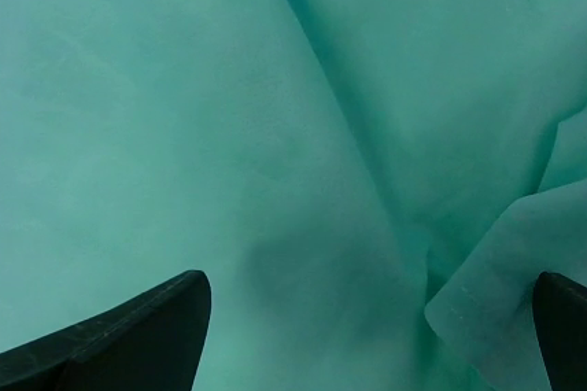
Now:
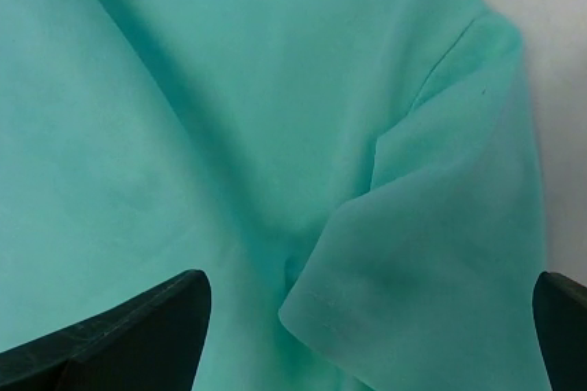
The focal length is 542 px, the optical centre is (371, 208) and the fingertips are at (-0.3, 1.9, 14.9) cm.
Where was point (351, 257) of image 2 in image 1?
[514, 261]
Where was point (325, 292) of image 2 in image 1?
[483, 296]
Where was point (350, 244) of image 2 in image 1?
[516, 247]
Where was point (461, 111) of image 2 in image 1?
out of view
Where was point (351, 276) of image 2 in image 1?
[512, 281]
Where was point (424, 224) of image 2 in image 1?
out of view
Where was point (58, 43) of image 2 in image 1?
out of view
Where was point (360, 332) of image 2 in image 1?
[511, 343]
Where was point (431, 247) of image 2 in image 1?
out of view
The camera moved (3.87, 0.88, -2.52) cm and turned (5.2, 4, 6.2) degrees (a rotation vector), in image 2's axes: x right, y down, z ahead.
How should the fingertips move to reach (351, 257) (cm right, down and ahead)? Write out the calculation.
Match in image 1: (514, 261)
Lens distortion: small
With the camera's turn undone = (514, 261) rotated by (-5.2, -4, -6.2) degrees = (483, 296)
Shift in x = 483 - 351 = 132 px
Pixels from centre = 483 - 371 = 112 px
Depth = (focal length × move right - pixels from centre × move ahead) / shift = (542 × 3.87 - 112 × (-2.52)) / 132 = (2097.54 - (-282.24)) / 132 = 2379.78 / 132 = 18.0 cm
Right of the camera = (x - centre x) × depth / focal length = (351 - 371) × 18.0 / 542 = -0.7 cm
Down from the camera = (y - centre y) × depth / focal length = (257 - 208) × 18.0 / 542 = 1.6 cm
From the fingertips = (right, down, depth) - fingertips = (-0.7, 1.6, 18.0) - (-0.3, 1.9, 14.9) = (-0.4, -0.3, 3.1) cm
Is that point where the fingertips would close? no
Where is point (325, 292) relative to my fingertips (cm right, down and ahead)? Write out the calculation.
Match in image 1: (483, 296)
Lens distortion: small
With the camera's turn undone = (483, 296) rotated by (-5.2, -4, -6.2) degrees = (457, 335)
Shift in x = 457 - 325 = 132 px
Pixels from centre = 457 - 371 = 86 px
Depth = (focal length × move right - pixels from centre × move ahead) / shift = (542 × 3.87 - 86 × (-2.52)) / 132 = (2097.54 - (-216.72)) / 132 = 2314.26 / 132 = 17.5 cm
Right of the camera = (x - centre x) × depth / focal length = (325 - 371) × 17.5 / 542 = -1.5 cm
Down from the camera = (y - centre y) × depth / focal length = (292 - 208) × 17.5 / 542 = 2.7 cm
From the fingertips = (right, down, depth) - fingertips = (-1.5, 2.7, 17.5) - (-0.3, 1.9, 14.9) = (-1.2, 0.8, 2.6) cm
Is that point where the fingertips would close? no
